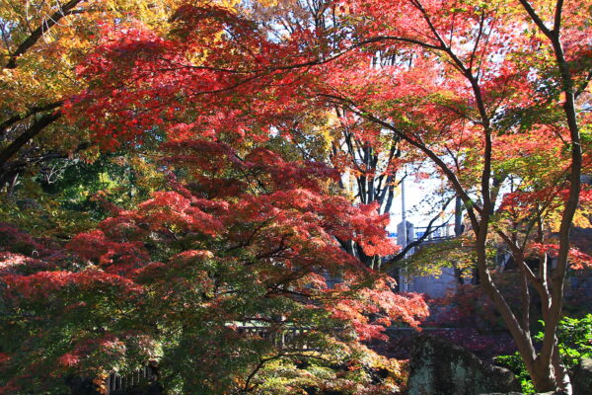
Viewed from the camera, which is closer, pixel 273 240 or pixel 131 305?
pixel 131 305

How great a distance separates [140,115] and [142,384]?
5083 mm

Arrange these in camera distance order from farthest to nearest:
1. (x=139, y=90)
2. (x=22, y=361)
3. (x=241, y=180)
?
(x=241, y=180)
(x=139, y=90)
(x=22, y=361)

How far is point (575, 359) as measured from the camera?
6.98 m

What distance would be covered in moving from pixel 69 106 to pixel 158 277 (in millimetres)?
2258

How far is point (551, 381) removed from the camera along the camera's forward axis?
560 cm

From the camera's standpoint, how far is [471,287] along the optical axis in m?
12.1

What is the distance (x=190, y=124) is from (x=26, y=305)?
12.1ft

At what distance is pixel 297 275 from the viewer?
7.06m

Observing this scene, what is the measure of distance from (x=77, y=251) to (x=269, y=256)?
7.47ft

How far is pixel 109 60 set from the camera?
5.87 m

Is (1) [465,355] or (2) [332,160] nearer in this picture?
(1) [465,355]

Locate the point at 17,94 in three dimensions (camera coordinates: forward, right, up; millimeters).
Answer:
(8215, -4057, 1508)

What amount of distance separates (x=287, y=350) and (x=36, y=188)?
28.7 feet

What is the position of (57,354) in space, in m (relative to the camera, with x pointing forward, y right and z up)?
(5.21, -2.20, -1.45)

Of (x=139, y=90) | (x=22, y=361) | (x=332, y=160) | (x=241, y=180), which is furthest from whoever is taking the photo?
(x=332, y=160)

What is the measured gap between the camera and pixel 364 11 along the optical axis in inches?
227

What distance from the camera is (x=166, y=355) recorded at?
5668mm

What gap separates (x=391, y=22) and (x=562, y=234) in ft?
9.14

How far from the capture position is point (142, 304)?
5.80 m

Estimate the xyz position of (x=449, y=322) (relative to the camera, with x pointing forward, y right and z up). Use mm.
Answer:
(12546, 3591, -2920)

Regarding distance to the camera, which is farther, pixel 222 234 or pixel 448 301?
pixel 448 301

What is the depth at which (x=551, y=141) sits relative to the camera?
634 cm
